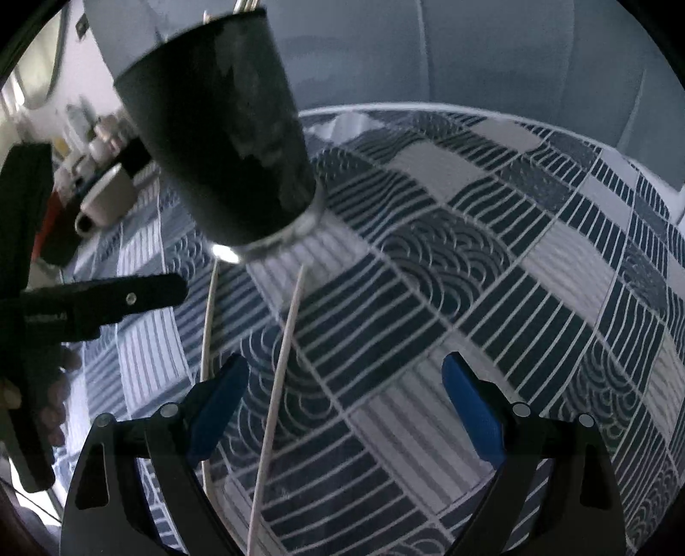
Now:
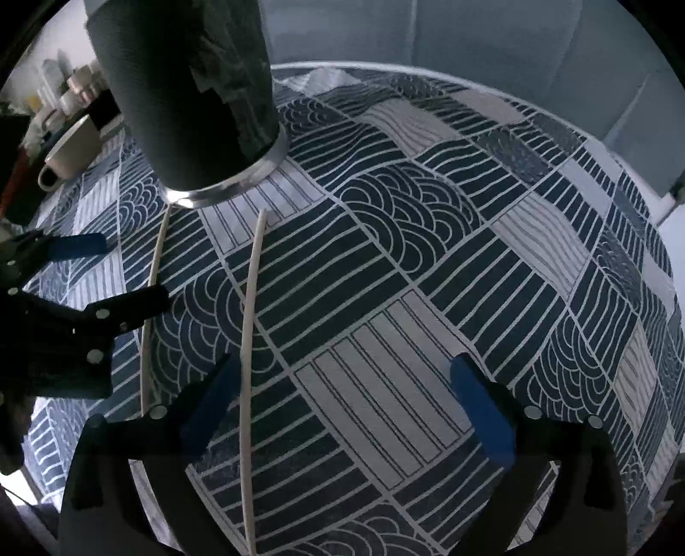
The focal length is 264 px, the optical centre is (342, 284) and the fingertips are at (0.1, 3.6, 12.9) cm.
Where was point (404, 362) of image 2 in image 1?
[446, 401]
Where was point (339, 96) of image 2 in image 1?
[366, 144]
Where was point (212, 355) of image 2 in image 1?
[269, 401]
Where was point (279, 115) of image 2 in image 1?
[313, 168]
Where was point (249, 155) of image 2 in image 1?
[291, 212]
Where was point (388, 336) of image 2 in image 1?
[431, 380]
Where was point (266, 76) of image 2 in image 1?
[299, 135]
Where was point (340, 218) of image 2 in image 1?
[382, 271]
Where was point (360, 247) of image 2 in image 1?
[402, 298]
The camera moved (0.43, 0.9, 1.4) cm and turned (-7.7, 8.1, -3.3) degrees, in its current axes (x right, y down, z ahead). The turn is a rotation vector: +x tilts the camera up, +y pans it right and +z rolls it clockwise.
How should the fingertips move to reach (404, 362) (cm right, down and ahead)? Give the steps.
Same point in image 1: (446, 401)
Lens distortion: too large to triangulate
Depth by eye ≈ 11.5 cm
Right of the camera ≈ 2.9 cm
Down from the camera ≈ 3.6 cm
Offset = (right, down, depth) − fingertips = (2.9, 3.6, 11.5) − (0.1, 3.6, 12.9) = (2.8, 0.0, -1.4) cm
Between the fingers? maybe
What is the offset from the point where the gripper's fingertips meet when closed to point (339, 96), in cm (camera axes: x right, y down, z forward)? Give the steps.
Same point in image 1: (366, 144)
Lens distortion: too large to triangulate
Depth by eye ≈ 22.4 cm
Right of the camera ≈ -0.3 cm
Down from the camera ≈ -19.6 cm
Offset = (right, down, depth) − fingertips = (-0.3, -19.6, 22.4) − (0.1, 3.6, 12.9) = (-0.4, -23.2, 9.5) cm
Between the fingers? no
